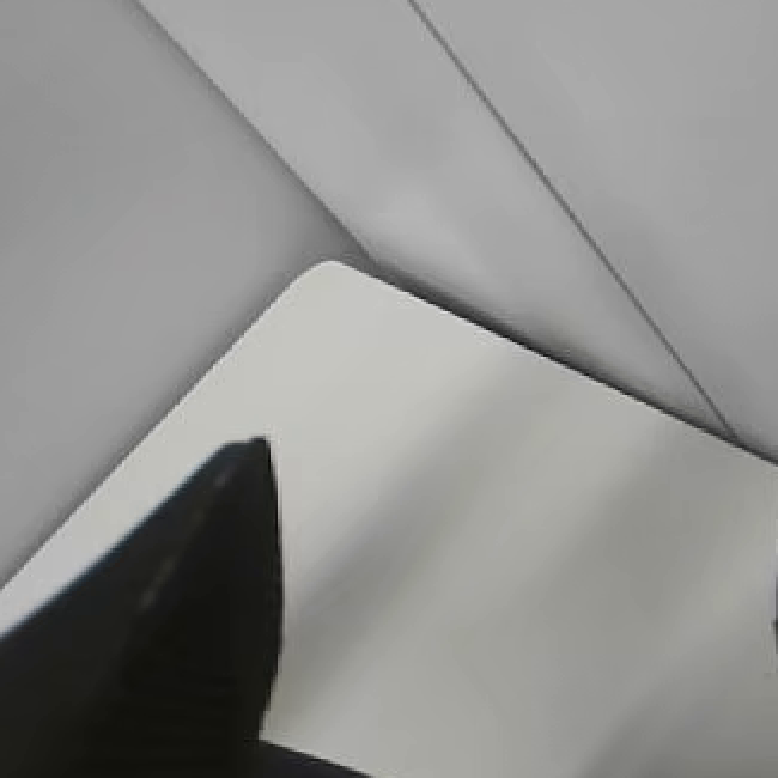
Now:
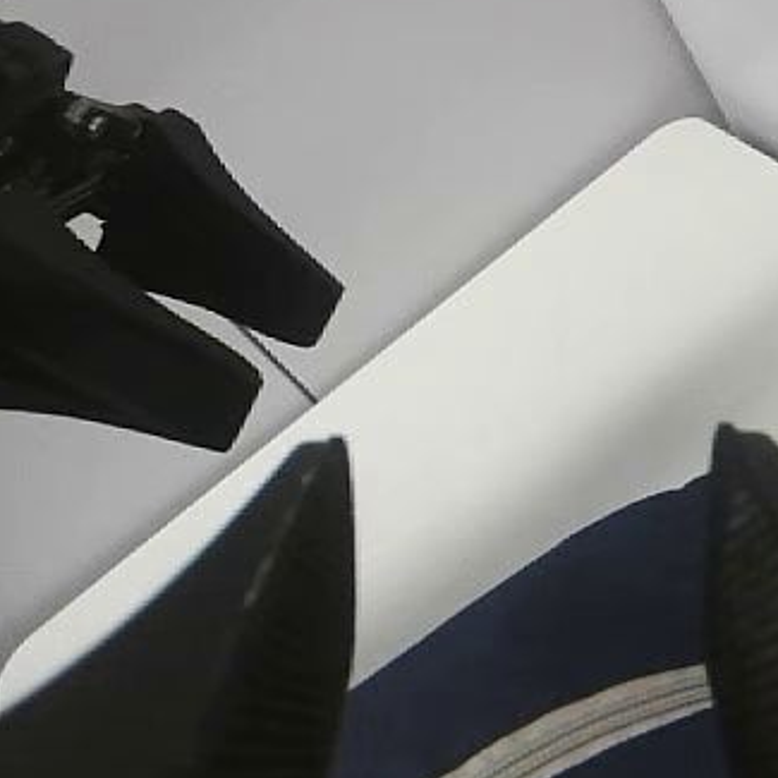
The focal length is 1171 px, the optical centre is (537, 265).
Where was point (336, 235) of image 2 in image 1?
out of view
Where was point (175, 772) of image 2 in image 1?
on the gripper
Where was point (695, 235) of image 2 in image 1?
[341, 378]
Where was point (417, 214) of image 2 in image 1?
[43, 410]
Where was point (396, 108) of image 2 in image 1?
out of view
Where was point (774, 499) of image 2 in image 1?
on the gripper
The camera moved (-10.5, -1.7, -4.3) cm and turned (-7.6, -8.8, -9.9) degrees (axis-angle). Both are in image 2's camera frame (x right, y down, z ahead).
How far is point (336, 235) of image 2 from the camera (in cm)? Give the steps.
In image 1: out of view, so can't triangulate
Depth ≈ 76.8 cm
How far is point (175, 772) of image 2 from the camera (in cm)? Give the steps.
In image 1: it moves with the camera, so can't triangulate
Depth ≈ 6.5 cm
